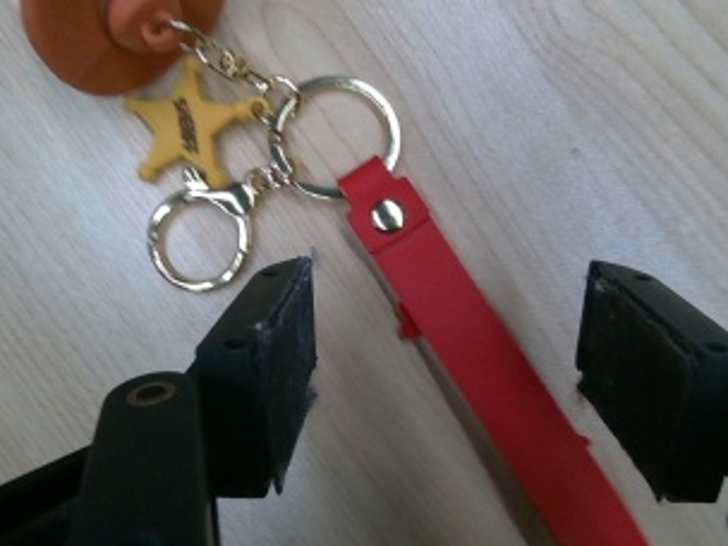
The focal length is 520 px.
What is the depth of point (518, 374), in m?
0.117
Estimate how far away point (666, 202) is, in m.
0.127
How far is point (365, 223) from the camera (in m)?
0.117
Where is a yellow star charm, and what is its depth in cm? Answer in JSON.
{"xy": [187, 118], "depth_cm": 12.0}
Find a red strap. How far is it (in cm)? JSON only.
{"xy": [449, 317], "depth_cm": 11.8}
